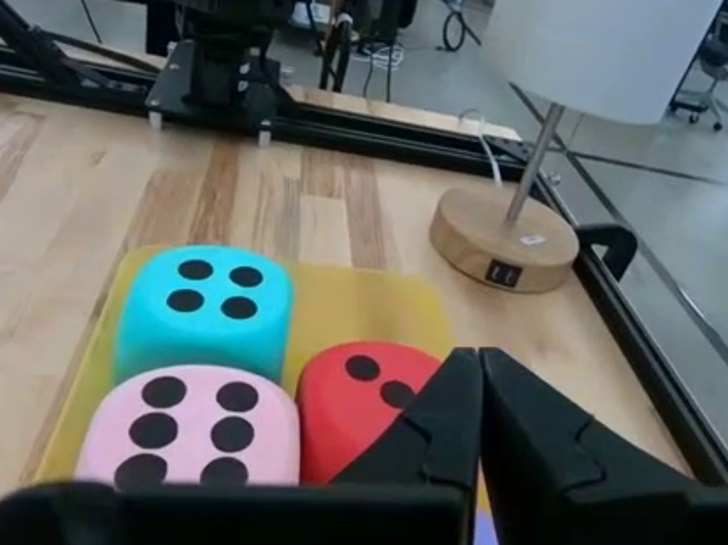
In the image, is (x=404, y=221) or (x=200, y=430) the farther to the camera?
(x=404, y=221)

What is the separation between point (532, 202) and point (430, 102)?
8.820 ft

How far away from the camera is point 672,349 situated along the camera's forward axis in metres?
1.908

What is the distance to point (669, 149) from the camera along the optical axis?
364.8cm

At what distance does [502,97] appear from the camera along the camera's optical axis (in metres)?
3.507

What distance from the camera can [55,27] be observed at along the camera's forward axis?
0.754 m

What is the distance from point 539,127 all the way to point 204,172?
3.060 metres

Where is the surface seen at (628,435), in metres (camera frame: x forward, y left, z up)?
(0.388, -0.189, -0.117)

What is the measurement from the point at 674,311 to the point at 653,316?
0.453 ft

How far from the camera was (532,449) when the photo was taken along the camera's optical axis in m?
0.066

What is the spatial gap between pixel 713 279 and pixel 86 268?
2.620 m

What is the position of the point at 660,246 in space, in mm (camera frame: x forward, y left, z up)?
(2516, -1379, 122)

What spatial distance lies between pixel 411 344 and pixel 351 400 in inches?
6.31

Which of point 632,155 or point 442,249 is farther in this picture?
point 632,155

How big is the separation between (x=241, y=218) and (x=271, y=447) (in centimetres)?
30.3

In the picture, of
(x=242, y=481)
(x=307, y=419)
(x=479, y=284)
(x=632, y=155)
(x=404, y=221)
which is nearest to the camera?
(x=242, y=481)

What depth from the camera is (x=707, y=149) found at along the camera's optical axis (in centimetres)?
387.0

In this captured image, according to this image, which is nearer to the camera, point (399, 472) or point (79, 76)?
point (399, 472)

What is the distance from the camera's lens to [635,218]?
8.853 ft

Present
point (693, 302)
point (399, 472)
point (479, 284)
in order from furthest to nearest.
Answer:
point (693, 302) > point (479, 284) > point (399, 472)

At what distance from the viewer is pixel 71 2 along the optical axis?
0.840 meters

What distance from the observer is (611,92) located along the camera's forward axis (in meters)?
0.389

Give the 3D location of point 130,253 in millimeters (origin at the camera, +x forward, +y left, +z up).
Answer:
(434, 168, 14)
